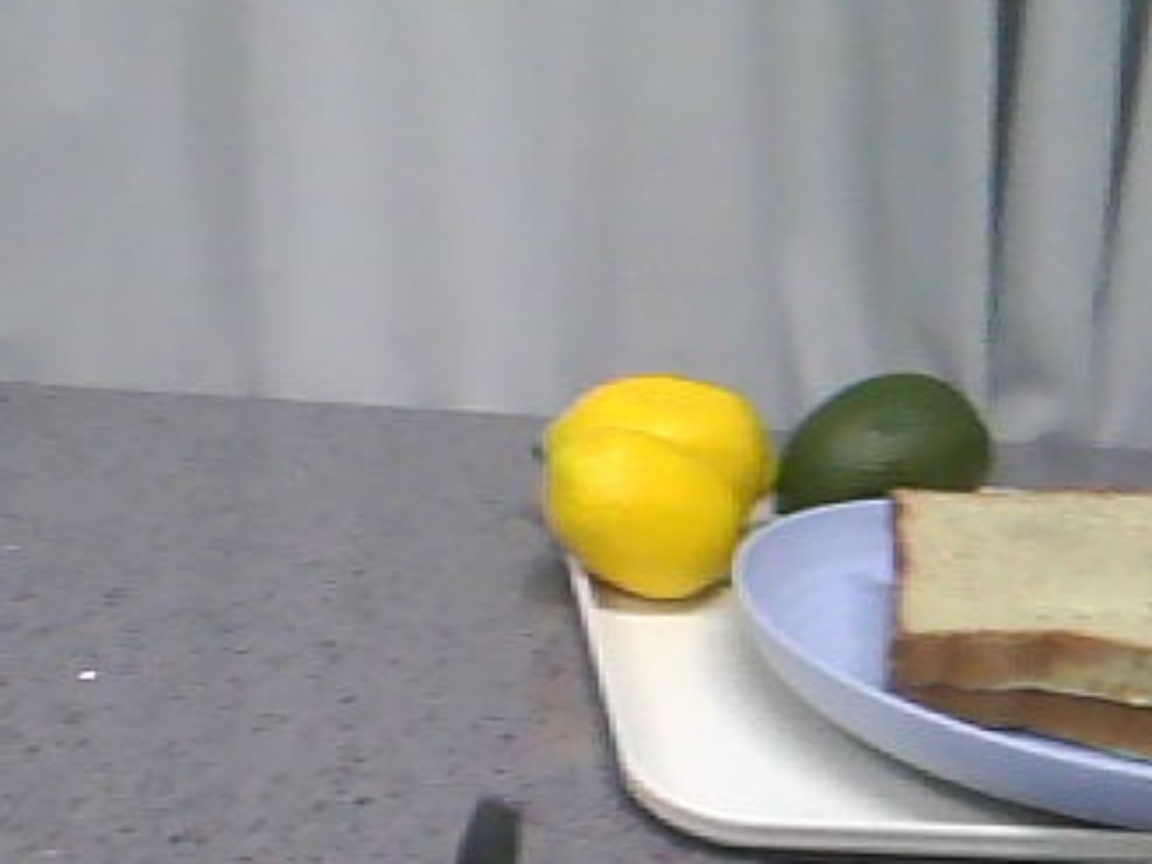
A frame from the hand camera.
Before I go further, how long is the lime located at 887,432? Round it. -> about 7 centimeters
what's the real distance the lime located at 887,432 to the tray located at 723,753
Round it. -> about 18 centimeters
